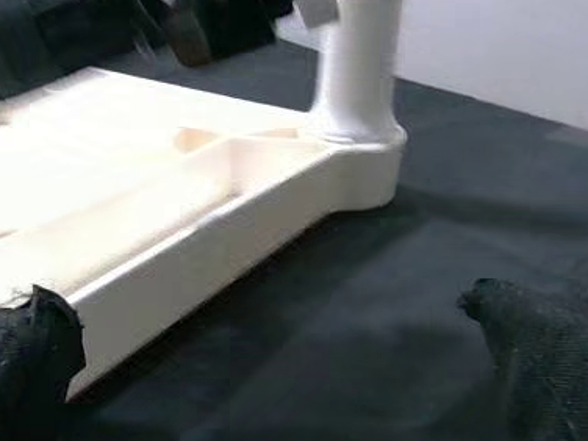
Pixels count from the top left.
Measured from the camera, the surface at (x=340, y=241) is 315 millimeters away.
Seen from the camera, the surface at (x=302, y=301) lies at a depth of 268 millimeters.
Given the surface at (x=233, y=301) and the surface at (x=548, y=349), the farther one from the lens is the surface at (x=233, y=301).
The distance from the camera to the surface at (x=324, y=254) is 303 millimeters.
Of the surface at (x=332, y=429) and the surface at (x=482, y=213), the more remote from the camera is the surface at (x=482, y=213).
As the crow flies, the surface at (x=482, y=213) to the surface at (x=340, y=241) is 86 millimeters.
